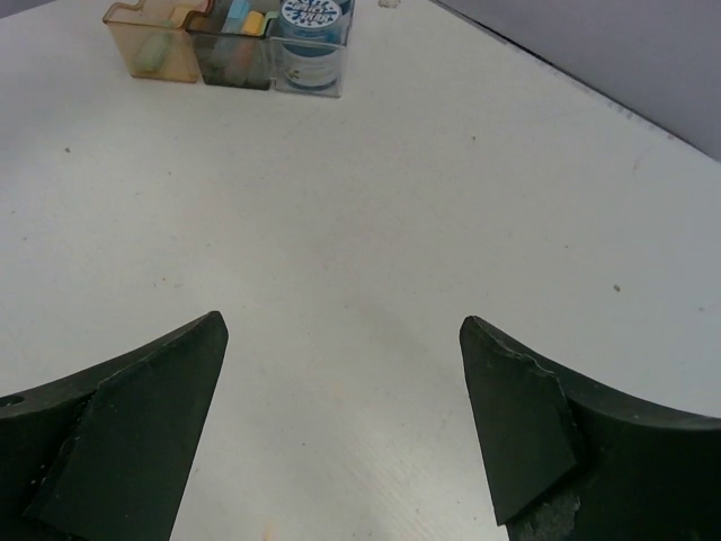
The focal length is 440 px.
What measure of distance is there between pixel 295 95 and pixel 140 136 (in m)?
0.168

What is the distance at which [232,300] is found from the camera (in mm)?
356

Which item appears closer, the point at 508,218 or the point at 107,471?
the point at 107,471

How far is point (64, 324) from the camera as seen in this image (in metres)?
0.336

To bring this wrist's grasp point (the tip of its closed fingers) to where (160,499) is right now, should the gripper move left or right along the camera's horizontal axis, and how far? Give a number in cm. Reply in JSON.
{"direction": "left", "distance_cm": 4.1}

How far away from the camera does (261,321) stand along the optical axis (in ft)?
1.142

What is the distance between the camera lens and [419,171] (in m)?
0.440

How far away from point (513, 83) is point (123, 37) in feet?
1.410

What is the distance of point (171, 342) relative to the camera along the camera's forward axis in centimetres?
11.3

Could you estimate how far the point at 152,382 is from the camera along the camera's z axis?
9.9 centimetres

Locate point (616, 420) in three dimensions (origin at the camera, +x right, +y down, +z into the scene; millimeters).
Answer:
(38, 21, 65)

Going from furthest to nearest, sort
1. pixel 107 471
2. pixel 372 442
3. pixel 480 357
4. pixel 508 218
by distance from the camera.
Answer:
pixel 508 218, pixel 372 442, pixel 480 357, pixel 107 471

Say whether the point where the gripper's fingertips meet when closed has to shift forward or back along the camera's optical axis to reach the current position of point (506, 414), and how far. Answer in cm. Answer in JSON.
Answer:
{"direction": "back", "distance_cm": 4.3}

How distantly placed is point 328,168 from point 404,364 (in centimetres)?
20.9

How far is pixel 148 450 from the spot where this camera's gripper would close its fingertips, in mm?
70

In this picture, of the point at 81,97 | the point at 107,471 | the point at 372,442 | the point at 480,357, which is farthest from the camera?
the point at 81,97

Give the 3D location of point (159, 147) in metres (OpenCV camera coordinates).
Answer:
(-0.200, -0.129, 0.435)

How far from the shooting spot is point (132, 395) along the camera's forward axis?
9.0 cm

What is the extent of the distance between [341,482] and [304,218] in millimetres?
223

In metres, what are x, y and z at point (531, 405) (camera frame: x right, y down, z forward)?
(0.036, 0.027, 0.092)

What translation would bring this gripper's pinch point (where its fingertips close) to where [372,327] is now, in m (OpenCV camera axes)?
(0.015, 0.023, 0.202)

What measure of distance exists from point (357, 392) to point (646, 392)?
0.734 ft

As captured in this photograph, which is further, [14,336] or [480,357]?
[14,336]

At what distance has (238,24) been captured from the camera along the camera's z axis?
0.518 meters

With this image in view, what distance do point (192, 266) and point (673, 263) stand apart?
1.415 ft

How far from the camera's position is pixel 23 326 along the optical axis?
0.333 m
